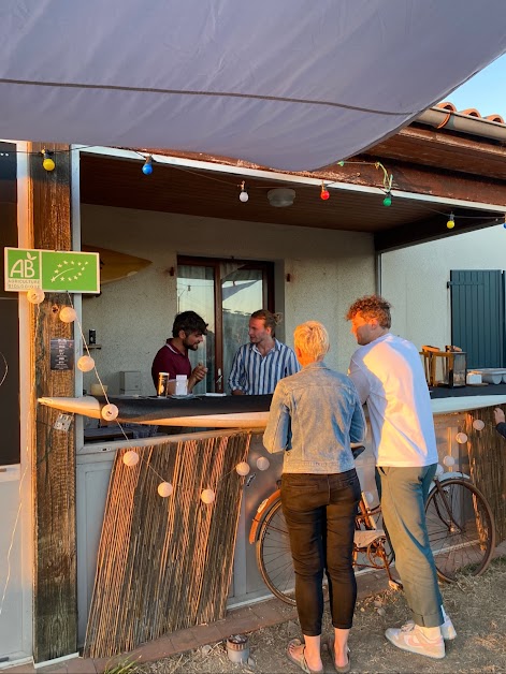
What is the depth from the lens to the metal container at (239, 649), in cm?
259.6
